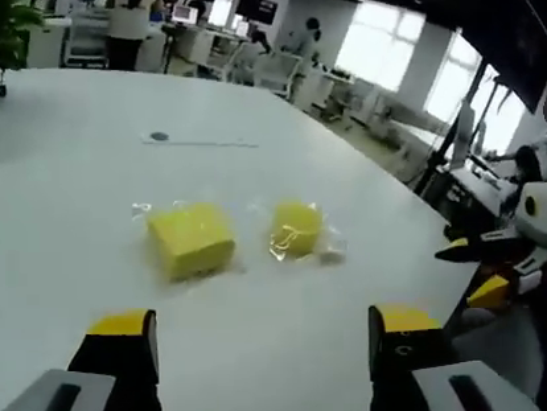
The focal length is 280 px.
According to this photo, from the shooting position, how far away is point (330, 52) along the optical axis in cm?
533.1

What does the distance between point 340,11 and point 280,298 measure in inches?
256.36

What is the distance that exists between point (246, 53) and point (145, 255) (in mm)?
3462

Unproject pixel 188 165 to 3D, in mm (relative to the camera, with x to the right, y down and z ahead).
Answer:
(-160, -73, 507)

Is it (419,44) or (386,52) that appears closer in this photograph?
(419,44)

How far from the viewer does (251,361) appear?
0.254 m

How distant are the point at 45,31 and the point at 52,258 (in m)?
3.022

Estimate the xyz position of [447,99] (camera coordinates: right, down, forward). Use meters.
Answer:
(3.026, -1.744, 3.903)

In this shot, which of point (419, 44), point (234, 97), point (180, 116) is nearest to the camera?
point (180, 116)

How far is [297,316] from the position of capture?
322 millimetres

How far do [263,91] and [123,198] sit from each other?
108.2 cm

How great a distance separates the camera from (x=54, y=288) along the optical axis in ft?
0.720

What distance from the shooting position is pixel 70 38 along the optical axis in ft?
6.306

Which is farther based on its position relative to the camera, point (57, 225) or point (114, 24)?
point (114, 24)

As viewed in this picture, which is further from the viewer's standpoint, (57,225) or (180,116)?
(180,116)

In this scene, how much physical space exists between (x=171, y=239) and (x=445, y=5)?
16.523 feet

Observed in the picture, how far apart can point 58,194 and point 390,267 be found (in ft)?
1.815

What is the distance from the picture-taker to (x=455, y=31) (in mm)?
3423

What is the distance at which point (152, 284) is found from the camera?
28.5 cm

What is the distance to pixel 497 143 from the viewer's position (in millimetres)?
3165

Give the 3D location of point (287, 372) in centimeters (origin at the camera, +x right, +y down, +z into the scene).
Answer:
(1.6, 17.4, 25.6)

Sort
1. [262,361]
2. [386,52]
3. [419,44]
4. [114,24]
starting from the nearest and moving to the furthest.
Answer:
[262,361] < [114,24] < [419,44] < [386,52]

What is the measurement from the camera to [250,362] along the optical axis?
0.252 m
